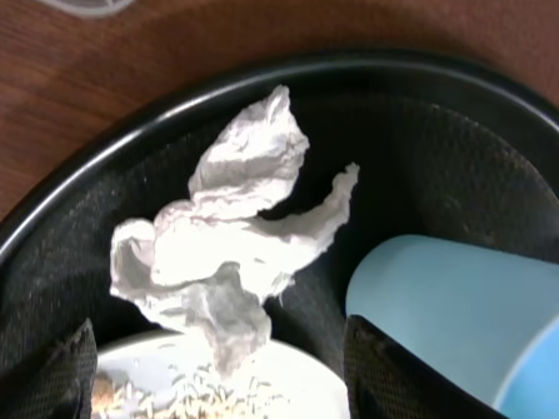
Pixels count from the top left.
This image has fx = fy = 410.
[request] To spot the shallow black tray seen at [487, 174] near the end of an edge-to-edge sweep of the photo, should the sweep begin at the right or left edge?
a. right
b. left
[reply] b. left
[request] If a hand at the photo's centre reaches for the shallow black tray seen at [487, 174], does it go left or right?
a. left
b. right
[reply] b. right
